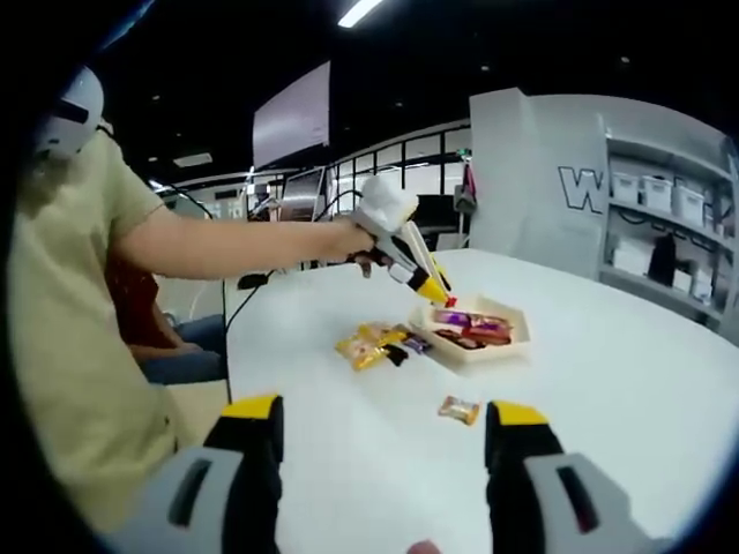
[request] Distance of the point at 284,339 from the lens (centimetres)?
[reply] ~37.6 centimetres
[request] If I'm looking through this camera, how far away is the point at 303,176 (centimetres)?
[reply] ~91.9 centimetres
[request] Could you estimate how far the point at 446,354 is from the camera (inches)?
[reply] ~13.4 inches
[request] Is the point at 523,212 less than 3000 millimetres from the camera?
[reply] Yes
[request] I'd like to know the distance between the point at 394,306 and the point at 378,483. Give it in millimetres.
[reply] ~384 millimetres
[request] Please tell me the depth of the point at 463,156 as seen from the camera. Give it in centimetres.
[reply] ~303.4 centimetres
